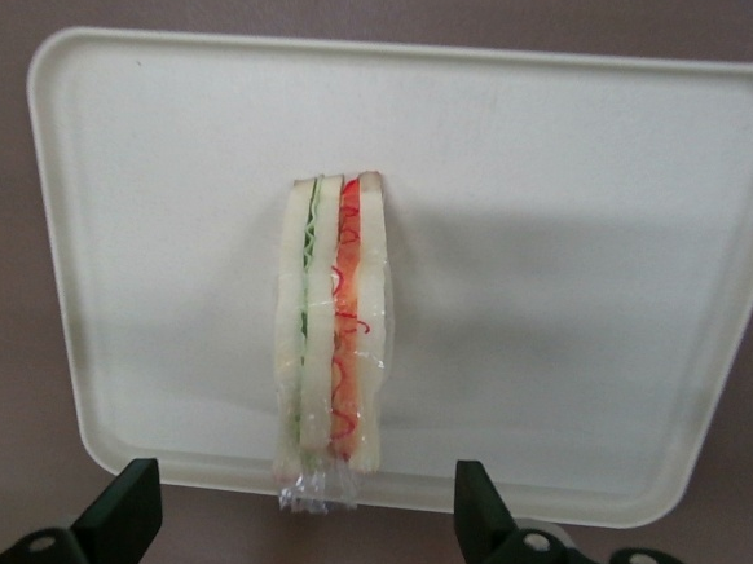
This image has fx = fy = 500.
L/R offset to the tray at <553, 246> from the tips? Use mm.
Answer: To line the gripper up with the tray at <553, 246>, it needs to move 121 millimeters right.
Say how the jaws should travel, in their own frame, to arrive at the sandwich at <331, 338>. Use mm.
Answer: In the gripper's frame, the offset from the fingertips to the sandwich at <331, 338> is 5 millimeters right, 30 millimeters up and 56 millimeters forward.
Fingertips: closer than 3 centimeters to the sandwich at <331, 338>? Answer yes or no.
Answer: No
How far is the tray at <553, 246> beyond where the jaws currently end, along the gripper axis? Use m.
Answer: Depth-wise, along the approach, the tray at <553, 246> lies in front of the fingers by 0.113 meters.
